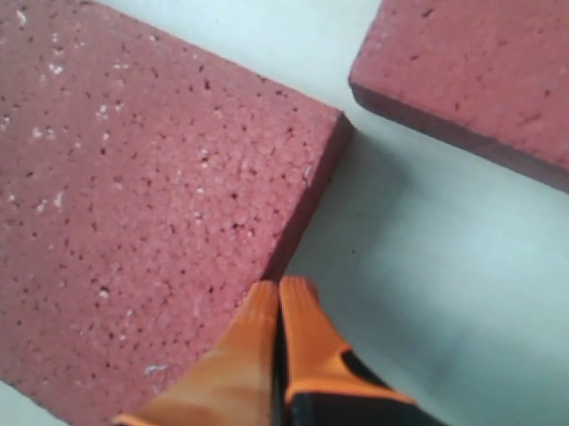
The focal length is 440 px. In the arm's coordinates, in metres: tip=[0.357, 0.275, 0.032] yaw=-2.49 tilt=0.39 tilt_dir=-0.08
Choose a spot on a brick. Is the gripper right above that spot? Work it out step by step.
Brick: pixel (166, 172)
Spot straight below the gripper: (312, 272)
Offset right in the picture ≈ -0.032 m
Offset up in the picture ≈ 0.037 m
Picture right, in the arm's axes = (cos(yaw), sin(yaw)) = (cos(-2.49), sin(-2.49)) = (-0.795, -0.606)
Picture up, in the arm's axes = (-sin(yaw), cos(yaw)) = (0.606, -0.795)
Move = offset right × picture right + offset up × picture up = -0.032 × (-0.795, -0.606) + 0.037 × (0.606, -0.795) = (0.048, -0.010) m
New position = tip + move = (0.357, 0.275) + (0.048, -0.010) = (0.405, 0.265) m
Length of the move = √(0.048² + (-0.010)²) = 0.049 m
Lined up (within 0.02 m)? 0.049 ≥ 0.02, so no
